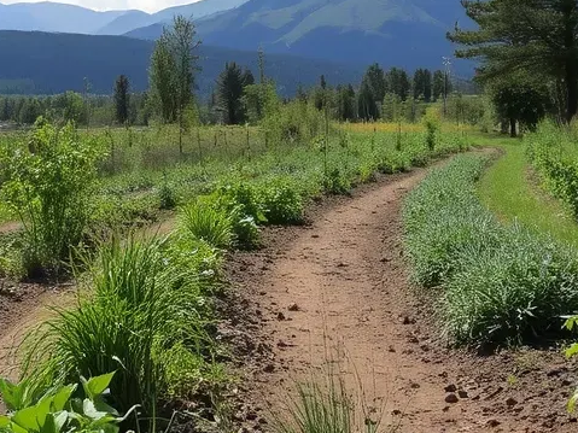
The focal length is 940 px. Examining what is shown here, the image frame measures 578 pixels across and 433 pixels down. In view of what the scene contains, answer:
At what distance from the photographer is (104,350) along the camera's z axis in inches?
192

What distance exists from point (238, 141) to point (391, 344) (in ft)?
72.5

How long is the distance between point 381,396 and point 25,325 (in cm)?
305

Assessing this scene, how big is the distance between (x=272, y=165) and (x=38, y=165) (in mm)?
13976

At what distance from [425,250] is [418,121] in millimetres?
62430

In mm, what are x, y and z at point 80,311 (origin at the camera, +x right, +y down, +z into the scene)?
(-1119, 514, 5012)

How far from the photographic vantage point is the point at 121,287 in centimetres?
552

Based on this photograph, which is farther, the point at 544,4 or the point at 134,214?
the point at 544,4

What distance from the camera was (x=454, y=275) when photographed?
9.06m

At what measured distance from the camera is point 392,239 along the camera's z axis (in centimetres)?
1454

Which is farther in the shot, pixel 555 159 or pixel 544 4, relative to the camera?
pixel 544 4

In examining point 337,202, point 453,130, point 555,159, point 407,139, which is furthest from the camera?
point 453,130

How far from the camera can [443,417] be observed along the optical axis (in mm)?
6260

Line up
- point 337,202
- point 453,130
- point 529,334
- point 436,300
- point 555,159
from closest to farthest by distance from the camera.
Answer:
point 529,334
point 436,300
point 337,202
point 555,159
point 453,130

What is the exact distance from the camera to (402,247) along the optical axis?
13.0 metres

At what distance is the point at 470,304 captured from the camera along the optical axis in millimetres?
7707

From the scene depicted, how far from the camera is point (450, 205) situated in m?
14.3

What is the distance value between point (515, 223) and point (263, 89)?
22338 millimetres

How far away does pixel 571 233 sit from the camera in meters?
13.8

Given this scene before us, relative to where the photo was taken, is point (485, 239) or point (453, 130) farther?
point (453, 130)

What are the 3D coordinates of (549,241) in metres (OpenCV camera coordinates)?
(2.36, 0.21, 9.18)

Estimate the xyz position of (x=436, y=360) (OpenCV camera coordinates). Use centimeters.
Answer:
(110, 109, 760)

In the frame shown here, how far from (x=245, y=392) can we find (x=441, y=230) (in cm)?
539
